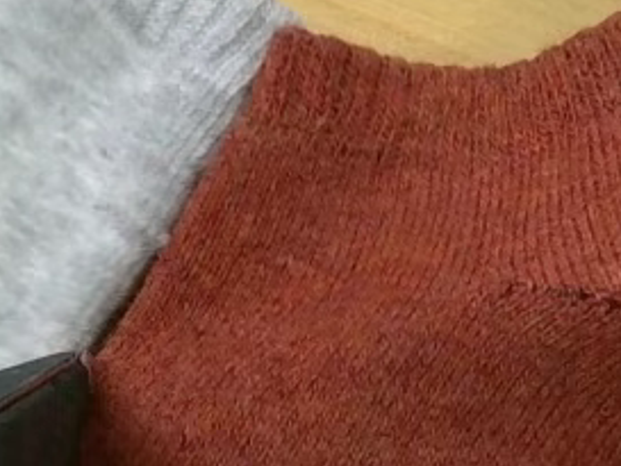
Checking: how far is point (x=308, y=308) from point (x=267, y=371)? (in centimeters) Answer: 1 centimeter
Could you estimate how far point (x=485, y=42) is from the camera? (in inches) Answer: 5 inches
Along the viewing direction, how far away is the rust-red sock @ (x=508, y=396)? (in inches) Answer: 4 inches
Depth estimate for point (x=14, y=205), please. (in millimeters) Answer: 110 millimeters
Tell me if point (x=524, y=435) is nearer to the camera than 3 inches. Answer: No
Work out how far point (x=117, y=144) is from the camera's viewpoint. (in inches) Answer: 4 inches
